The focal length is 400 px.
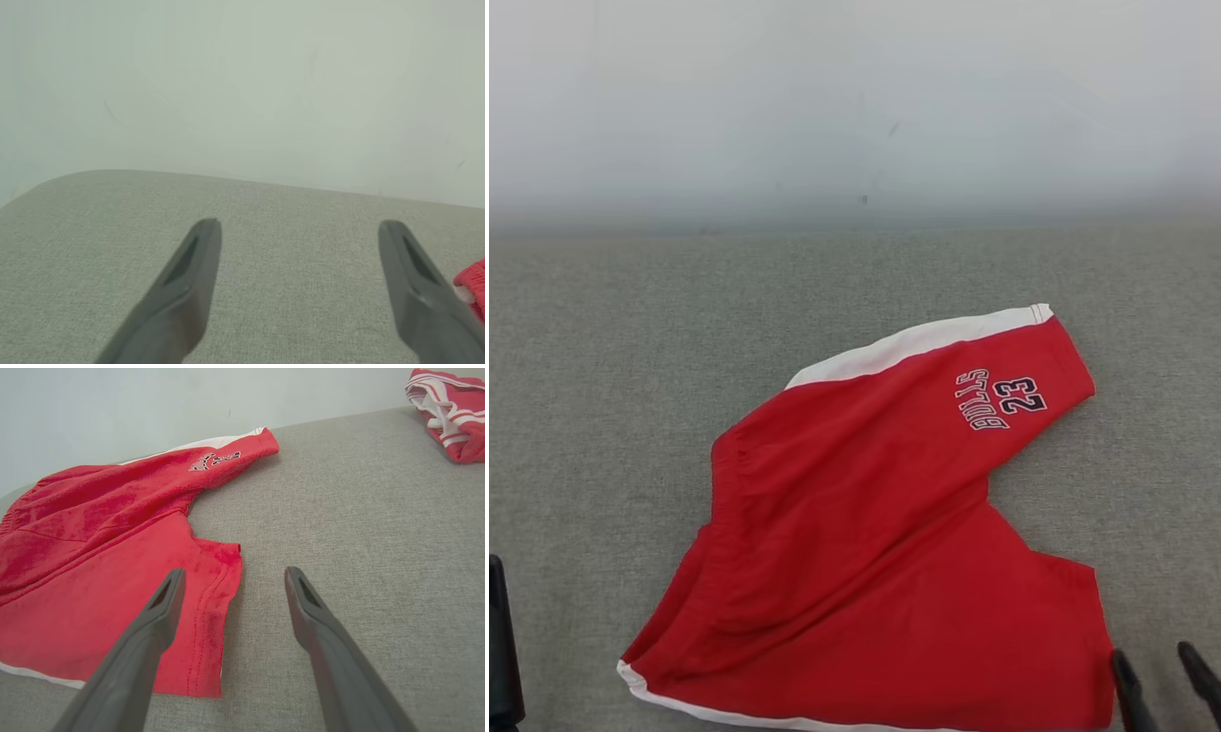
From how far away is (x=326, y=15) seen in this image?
578 millimetres

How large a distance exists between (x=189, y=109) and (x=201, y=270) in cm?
58.9

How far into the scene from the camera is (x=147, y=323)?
0.247 feet

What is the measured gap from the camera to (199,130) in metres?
0.667

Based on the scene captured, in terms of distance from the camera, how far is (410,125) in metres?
0.612

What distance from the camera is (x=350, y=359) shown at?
237mm

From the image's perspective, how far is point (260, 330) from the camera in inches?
10.26

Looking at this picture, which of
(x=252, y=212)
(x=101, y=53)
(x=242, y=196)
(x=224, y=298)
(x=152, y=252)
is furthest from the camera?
(x=101, y=53)

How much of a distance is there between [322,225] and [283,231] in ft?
0.140

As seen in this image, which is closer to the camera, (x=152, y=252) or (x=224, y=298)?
(x=224, y=298)

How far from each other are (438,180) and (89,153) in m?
0.598

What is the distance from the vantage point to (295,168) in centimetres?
66.6

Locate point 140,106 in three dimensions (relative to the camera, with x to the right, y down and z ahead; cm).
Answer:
(-16.3, -12.1, 66.9)

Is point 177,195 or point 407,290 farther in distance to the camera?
point 177,195

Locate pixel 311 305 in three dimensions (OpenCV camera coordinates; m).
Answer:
(0.051, 0.091, 0.280)

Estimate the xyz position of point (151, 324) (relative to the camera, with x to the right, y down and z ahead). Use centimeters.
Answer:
(-1.7, 2.7, 7.5)

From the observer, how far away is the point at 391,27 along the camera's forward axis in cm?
56.9

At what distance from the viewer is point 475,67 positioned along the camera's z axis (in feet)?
1.860

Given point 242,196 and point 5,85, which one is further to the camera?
point 5,85

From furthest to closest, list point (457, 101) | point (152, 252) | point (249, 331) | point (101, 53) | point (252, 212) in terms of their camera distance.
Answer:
point (101, 53) > point (457, 101) > point (252, 212) > point (152, 252) > point (249, 331)

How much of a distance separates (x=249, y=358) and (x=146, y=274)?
0.116 m

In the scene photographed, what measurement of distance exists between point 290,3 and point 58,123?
0.424 m

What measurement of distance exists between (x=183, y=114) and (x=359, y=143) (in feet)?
0.949
